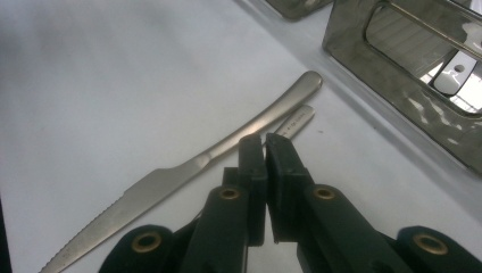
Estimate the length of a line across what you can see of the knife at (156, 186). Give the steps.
Physical size ≈ 21.5 cm
Opposite edges: (50, 260), (317, 74)
Apparent size = √((317 - 50)² + (260 - 74)²) = 325 px
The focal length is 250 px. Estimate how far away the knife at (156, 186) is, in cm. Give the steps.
Depth = focal length × physical size / apparent size = 250 × 21.5 / 325 = 16.5 cm
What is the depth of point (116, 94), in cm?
20.0
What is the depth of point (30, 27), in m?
0.244
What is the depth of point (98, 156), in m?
0.175
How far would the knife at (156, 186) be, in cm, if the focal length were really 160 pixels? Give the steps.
Depth = focal length × physical size / apparent size = 160 × 21.5 / 325 = 10.6 cm
